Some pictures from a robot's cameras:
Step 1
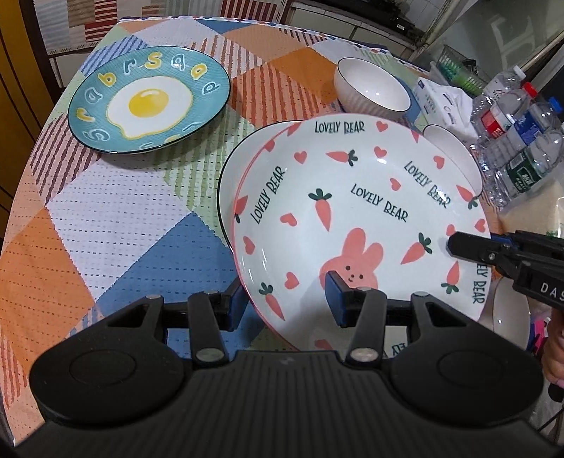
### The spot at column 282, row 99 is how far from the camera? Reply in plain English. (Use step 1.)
I'd estimate 33.7 cm.

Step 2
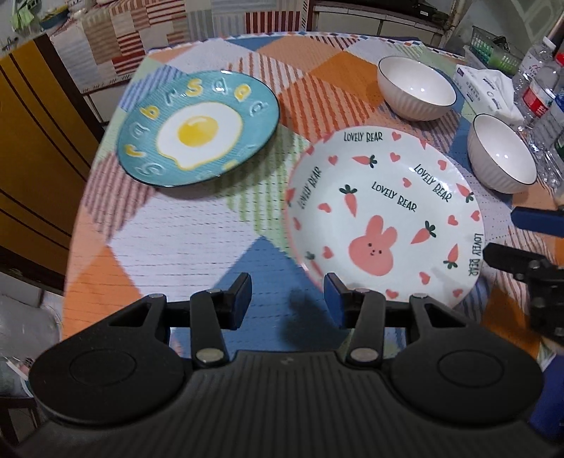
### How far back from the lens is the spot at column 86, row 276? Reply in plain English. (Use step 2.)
That's 21.9 cm.

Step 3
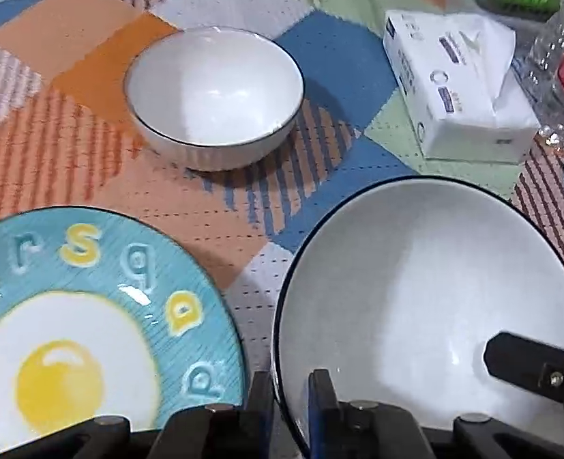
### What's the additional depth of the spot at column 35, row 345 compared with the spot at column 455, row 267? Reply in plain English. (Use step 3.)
Estimated 6.5 cm.

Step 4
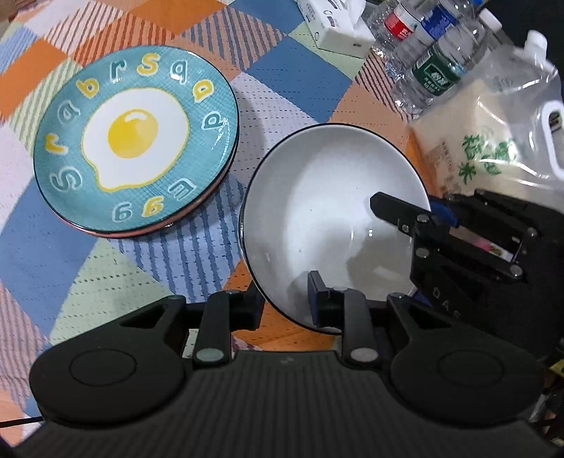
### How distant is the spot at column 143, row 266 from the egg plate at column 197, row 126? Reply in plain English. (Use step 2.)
It comes to 18.0 cm.

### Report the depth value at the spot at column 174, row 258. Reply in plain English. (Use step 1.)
Somewhere near 21.3 cm.

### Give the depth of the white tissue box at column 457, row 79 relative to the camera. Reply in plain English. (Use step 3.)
Somewhere near 36.3 cm.

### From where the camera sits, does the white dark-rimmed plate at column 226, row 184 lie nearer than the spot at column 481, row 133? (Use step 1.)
yes

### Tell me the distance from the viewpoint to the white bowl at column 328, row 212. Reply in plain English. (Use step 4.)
Around 18.1 cm.

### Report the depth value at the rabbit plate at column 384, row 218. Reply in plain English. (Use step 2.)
I'd estimate 24.4 cm.

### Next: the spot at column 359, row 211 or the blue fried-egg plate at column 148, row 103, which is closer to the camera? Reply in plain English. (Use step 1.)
The spot at column 359, row 211 sits closer.

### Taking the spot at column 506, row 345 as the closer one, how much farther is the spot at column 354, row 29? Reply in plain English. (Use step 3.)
Estimated 29.8 cm.

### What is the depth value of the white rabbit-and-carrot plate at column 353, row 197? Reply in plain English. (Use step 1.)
Depth: 19.4 cm.

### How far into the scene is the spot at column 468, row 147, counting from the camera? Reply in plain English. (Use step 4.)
I'd estimate 25.1 cm.

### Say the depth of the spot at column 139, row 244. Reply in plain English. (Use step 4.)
Somewhere near 21.1 cm.

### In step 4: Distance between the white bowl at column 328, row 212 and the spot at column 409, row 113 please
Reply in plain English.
Just about 31.2 cm.

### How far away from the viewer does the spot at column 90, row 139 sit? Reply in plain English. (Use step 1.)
21.4 cm.

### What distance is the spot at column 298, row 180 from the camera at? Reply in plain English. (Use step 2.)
Depth: 23.8 cm.

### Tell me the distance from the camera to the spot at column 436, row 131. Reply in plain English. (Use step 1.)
Roughly 32.5 cm from the viewpoint.

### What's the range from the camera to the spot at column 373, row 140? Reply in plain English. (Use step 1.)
I'd estimate 20.2 cm.

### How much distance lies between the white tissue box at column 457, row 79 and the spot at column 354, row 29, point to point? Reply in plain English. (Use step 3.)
About 15.0 cm.

